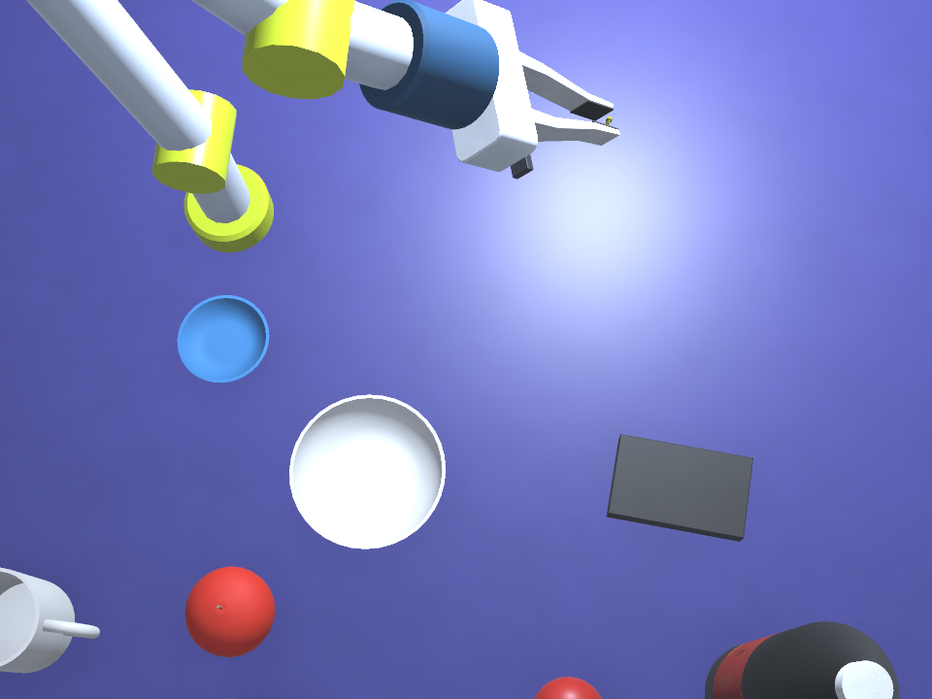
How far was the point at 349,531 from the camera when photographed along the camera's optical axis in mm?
1026

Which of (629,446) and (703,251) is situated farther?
(703,251)

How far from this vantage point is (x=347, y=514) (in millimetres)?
1040

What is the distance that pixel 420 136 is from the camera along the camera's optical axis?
1.16 meters

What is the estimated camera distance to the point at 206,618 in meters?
0.95

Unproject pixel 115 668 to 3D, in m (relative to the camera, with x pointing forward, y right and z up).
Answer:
(1.010, -0.303, -0.275)

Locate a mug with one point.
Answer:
(46,627)

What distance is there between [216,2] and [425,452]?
48.9 centimetres

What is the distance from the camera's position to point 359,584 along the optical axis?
1026 mm

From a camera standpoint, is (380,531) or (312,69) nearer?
(312,69)

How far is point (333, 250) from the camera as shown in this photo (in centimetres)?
112.2

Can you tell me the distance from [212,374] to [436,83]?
17.44 inches

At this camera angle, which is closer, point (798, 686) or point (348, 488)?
point (798, 686)

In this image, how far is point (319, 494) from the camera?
1.04 meters

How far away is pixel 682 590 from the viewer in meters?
1.02

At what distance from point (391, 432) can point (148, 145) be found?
38.7cm

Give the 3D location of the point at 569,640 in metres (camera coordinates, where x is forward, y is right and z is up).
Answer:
(1.007, 0.089, -0.250)

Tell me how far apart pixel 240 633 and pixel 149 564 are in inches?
5.19

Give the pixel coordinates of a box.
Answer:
(681, 487)
